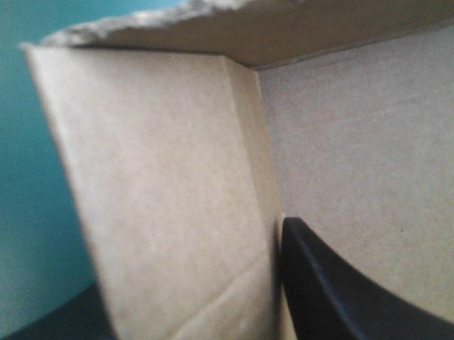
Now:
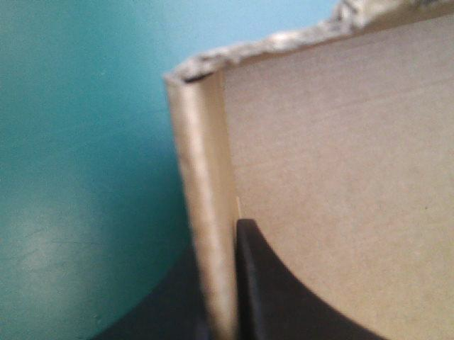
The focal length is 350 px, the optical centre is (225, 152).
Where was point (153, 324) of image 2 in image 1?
on the gripper
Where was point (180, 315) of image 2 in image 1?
on the gripper
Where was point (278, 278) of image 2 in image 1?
on the gripper
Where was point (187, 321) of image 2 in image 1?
on the gripper
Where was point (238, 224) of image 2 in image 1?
on the gripper
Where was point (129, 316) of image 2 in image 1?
on the gripper
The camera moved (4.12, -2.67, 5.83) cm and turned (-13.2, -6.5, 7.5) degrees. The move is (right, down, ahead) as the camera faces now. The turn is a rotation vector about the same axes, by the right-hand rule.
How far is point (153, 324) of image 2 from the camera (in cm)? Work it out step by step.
Same point in image 1: it moves with the camera, so can't triangulate
Depth: about 6.3 cm
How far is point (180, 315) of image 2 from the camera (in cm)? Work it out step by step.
Same point in image 1: it moves with the camera, so can't triangulate
Depth: about 6.6 cm
